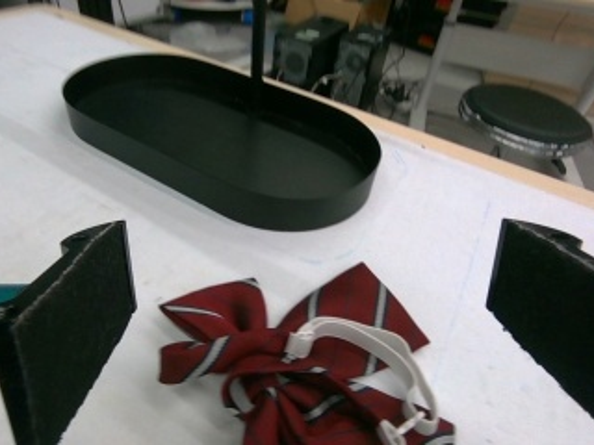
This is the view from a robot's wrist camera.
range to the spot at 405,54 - 256.7 cm
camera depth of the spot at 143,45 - 56.0 cm
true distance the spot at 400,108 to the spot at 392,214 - 178.6 cm
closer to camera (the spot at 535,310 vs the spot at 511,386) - the spot at 535,310
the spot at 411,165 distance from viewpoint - 36.5 cm
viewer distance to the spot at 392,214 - 31.1 cm
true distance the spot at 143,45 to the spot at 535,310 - 60.8 cm
